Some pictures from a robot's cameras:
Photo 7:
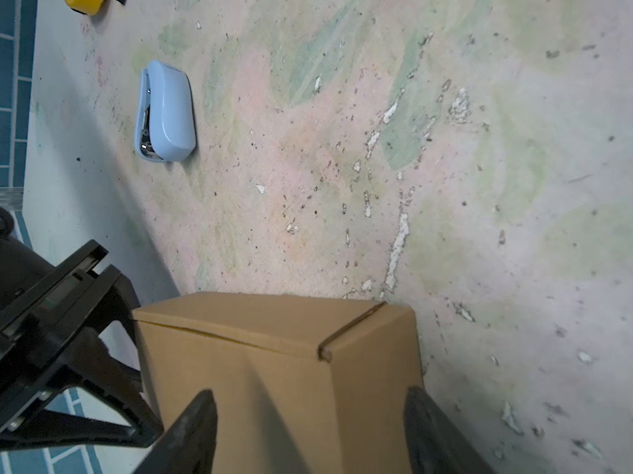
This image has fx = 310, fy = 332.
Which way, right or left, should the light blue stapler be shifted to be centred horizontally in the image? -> right
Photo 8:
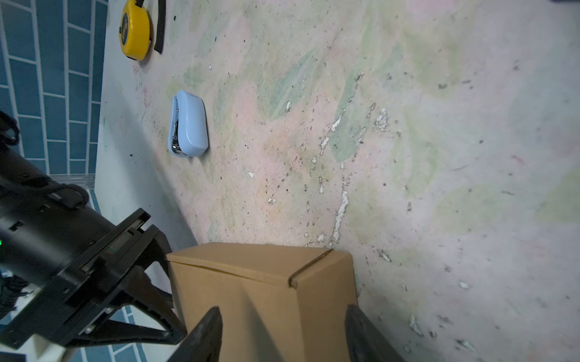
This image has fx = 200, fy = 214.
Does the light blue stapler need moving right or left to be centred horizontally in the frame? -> right
